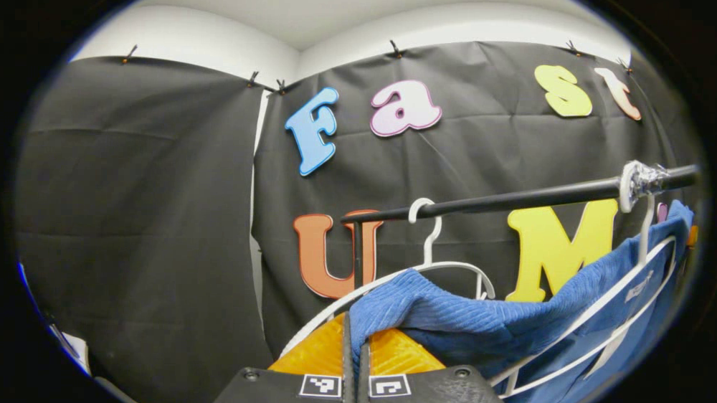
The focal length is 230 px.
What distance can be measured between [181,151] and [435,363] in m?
0.860

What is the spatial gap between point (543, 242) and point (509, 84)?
1.728ft

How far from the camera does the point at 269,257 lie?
28.64 inches

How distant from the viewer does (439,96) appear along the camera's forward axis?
23.34 inches

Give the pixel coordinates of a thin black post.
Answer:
(358,252)

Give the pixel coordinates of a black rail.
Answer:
[517, 198]

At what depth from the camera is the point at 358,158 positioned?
66.1 cm

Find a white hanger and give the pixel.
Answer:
(617, 310)

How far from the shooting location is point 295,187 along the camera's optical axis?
0.743m

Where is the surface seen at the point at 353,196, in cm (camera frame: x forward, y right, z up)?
(65.6, -1.3, 1.8)

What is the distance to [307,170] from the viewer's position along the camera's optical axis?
72.5cm

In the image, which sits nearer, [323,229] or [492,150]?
[492,150]

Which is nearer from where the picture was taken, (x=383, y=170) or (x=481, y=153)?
(x=481, y=153)

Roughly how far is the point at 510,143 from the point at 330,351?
25.22 inches

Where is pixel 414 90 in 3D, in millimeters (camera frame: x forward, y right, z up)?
(623, 173, 394)

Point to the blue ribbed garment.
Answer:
[510,317]

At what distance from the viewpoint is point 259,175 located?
0.794 m

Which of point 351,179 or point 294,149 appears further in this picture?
point 294,149

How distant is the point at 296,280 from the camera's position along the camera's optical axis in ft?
2.220

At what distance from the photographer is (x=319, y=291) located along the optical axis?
0.625 meters

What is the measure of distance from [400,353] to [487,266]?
0.507m
